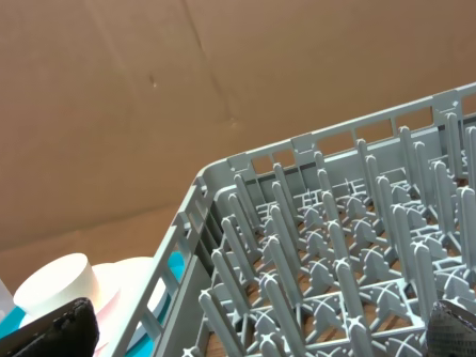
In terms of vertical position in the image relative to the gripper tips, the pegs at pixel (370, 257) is further up.
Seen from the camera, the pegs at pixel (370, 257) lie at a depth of 32 centimeters.
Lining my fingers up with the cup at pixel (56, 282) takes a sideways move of 21 centimeters to the left.
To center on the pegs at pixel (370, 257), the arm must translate right.
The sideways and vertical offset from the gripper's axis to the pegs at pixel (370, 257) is 10 centimeters to the right and 12 centimeters down.
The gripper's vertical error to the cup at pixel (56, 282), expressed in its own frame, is 16 centimeters down.
